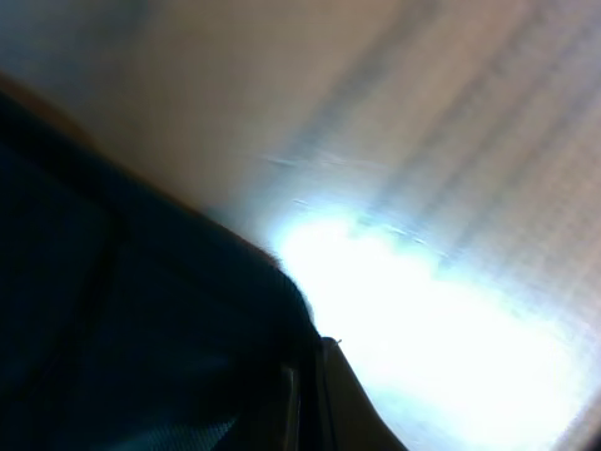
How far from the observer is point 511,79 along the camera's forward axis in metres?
0.094

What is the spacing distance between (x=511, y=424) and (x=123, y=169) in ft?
0.471

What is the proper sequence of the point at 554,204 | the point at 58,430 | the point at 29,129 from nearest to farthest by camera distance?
the point at 29,129 < the point at 58,430 < the point at 554,204

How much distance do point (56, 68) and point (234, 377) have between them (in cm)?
7.6

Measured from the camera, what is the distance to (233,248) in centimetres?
8.7

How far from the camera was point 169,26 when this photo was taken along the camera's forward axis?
0.071 metres

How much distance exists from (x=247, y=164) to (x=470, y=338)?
8.3 centimetres

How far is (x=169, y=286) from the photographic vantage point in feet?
0.286

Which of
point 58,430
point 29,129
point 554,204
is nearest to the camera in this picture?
point 29,129

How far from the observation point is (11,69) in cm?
6.6

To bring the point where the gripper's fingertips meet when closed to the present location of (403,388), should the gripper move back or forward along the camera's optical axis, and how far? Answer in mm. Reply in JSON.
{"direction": "forward", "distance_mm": 20}

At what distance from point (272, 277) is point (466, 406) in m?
0.081

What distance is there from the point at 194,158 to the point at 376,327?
62 millimetres

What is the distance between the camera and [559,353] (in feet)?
0.433

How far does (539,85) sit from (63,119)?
0.104 meters

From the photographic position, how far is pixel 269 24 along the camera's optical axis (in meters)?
0.075

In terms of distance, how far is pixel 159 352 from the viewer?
92mm

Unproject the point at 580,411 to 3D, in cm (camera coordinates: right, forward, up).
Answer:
(10.2, 14.6, -6.8)

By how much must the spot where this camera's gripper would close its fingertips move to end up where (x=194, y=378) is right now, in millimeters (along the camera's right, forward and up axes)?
(-26, 2, -2)

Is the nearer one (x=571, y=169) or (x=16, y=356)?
(x=16, y=356)

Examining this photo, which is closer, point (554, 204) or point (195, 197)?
point (195, 197)

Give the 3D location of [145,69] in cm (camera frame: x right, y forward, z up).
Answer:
(-2.7, 7.2, 2.8)

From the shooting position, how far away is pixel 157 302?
3.45 inches

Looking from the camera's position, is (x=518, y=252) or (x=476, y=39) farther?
(x=518, y=252)

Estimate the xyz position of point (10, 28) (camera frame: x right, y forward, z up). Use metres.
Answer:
(-0.046, 0.064, 0.031)

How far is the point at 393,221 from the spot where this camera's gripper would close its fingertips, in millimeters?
42

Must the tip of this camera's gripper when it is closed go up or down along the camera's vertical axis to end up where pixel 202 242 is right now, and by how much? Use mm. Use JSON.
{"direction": "up", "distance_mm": 31}
